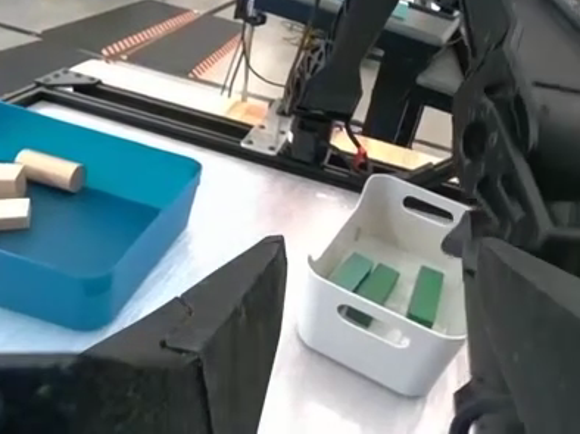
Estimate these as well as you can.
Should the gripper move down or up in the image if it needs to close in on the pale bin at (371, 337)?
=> Down.
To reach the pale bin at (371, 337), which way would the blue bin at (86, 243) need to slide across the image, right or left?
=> Right.
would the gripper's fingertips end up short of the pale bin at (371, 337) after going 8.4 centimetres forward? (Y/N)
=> Y.
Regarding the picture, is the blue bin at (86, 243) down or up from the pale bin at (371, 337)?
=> Up.
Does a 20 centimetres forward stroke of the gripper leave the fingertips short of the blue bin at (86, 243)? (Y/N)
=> Y.
